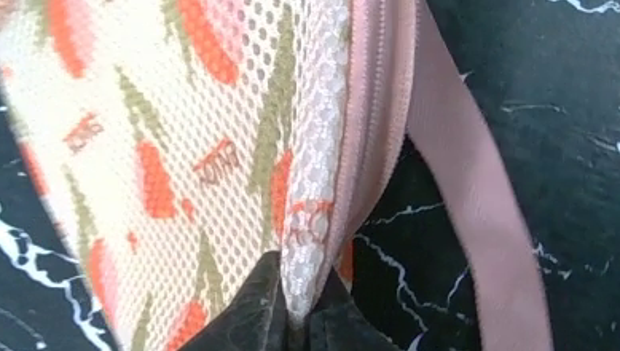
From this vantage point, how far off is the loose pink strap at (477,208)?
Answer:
It's 22.5 cm away.
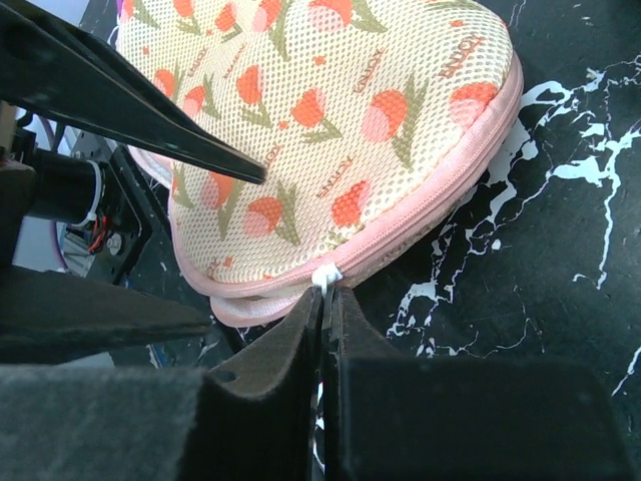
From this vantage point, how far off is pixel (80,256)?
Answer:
It's 45.4 cm away.
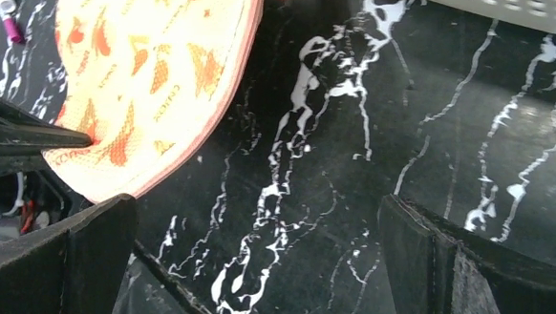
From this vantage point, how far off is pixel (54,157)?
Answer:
It's 22.7 cm away.
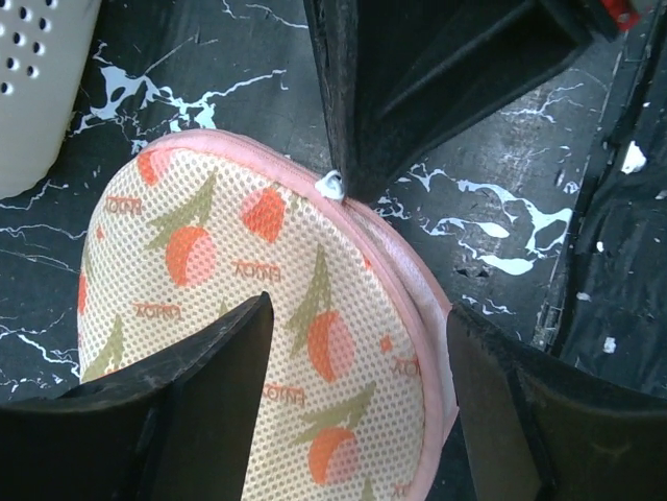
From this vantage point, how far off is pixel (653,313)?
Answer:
It's 21.5 cm away.
